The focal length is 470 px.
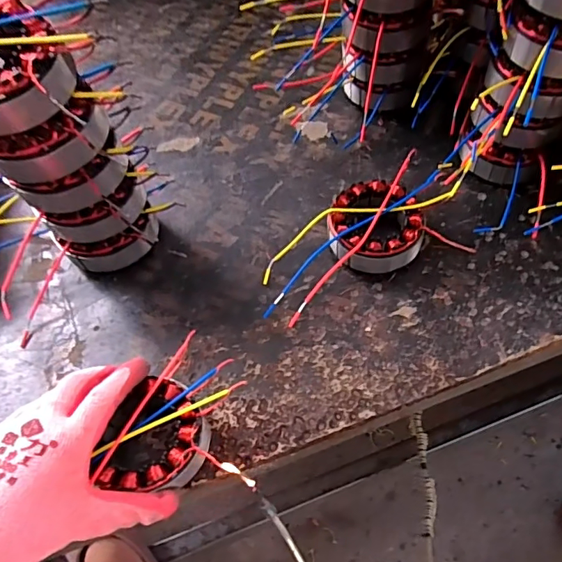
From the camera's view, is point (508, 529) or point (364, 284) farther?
point (508, 529)

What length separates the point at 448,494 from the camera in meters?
0.787

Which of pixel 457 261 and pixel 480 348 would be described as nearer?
pixel 480 348

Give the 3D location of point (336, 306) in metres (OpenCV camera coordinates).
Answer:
(0.050, 0.024, 0.422)

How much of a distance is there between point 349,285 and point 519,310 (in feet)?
0.501

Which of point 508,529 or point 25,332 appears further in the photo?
point 508,529

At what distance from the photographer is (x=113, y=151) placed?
38.5cm

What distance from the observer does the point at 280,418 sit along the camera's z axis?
371mm

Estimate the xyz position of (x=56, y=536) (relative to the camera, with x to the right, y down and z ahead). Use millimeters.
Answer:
(-132, 152, 282)

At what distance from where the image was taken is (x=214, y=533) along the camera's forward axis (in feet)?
2.260

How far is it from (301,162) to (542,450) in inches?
27.83

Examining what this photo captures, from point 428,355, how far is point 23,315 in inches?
14.00

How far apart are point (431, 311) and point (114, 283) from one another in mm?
289

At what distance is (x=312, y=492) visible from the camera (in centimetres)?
70.3

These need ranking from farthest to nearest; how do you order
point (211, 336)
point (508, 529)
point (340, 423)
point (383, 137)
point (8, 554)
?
point (508, 529)
point (383, 137)
point (211, 336)
point (340, 423)
point (8, 554)

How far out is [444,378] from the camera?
37.1cm

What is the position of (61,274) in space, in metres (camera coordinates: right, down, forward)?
(-0.198, -0.003, 0.471)

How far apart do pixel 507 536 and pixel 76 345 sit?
2.493 feet

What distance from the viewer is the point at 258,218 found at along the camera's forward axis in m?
0.486

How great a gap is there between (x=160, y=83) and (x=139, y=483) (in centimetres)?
47.2

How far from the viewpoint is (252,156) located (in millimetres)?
538

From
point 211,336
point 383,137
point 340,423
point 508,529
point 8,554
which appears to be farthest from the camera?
point 508,529

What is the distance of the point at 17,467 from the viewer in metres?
0.282
